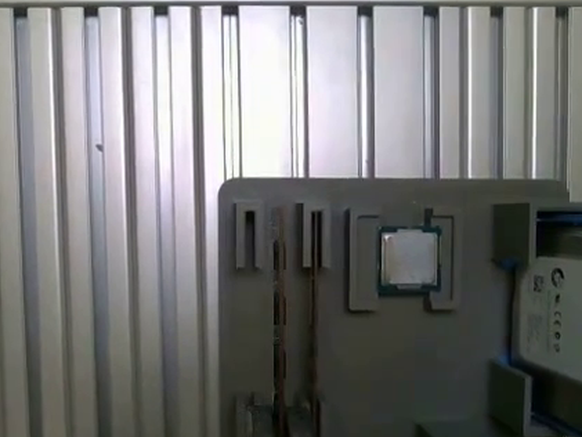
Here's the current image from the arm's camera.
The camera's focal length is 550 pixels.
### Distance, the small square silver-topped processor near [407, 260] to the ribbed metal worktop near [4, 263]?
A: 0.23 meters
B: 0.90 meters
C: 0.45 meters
A: 0.23 meters

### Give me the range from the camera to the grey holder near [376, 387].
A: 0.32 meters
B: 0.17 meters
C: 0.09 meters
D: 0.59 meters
A: 0.32 meters

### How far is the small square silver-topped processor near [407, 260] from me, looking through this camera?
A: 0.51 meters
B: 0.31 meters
B: 0.31 meters

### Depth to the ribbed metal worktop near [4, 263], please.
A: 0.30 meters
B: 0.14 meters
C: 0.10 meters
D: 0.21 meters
A: 0.30 meters

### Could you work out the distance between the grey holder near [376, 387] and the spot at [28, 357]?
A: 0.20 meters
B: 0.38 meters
A: 0.20 meters

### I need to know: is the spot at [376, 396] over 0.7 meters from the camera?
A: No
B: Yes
A: No

